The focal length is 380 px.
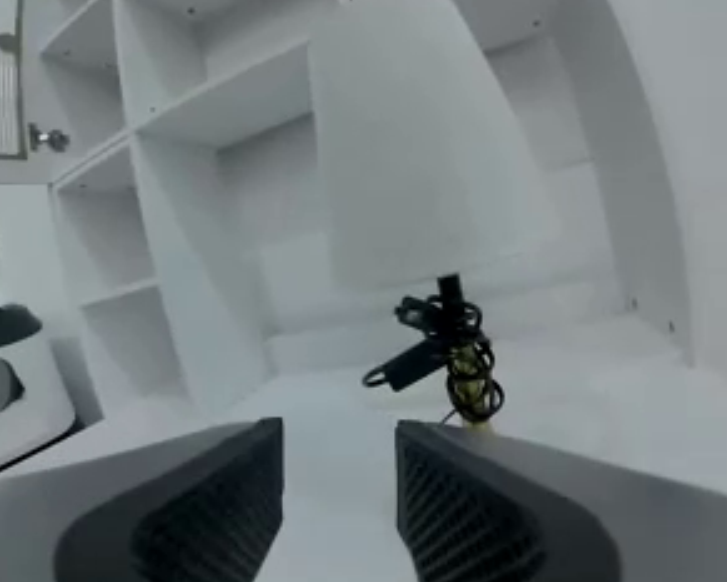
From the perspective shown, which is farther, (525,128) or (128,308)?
(128,308)

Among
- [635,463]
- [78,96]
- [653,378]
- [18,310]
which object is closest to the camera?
[635,463]

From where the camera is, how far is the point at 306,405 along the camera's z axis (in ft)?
1.923

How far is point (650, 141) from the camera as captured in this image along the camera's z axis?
36.1 centimetres

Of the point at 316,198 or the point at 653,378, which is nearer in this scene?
the point at 653,378

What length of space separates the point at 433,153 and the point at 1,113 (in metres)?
0.841

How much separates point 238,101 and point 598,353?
0.657 meters

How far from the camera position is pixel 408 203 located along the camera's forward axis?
0.192 metres

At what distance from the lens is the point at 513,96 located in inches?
22.92

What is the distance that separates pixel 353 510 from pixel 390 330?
0.407m

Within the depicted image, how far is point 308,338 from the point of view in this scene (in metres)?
0.761

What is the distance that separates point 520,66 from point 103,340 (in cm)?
95.8

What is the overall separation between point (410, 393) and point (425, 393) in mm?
23

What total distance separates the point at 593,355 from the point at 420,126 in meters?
0.445

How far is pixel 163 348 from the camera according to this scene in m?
0.825

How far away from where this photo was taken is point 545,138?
58.3 centimetres

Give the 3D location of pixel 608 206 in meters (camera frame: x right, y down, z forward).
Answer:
(0.408, -0.132, 0.562)

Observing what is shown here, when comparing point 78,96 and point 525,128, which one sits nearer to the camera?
point 525,128

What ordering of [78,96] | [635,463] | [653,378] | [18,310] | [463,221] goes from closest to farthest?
[463,221] → [635,463] → [653,378] → [78,96] → [18,310]

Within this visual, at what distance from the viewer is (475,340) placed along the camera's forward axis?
0.851ft

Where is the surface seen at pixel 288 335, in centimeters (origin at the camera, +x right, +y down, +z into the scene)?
(-15.5, 9.5, 77.4)

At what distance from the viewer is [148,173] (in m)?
0.543

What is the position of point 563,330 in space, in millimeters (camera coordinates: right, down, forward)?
(329, 70, 592)
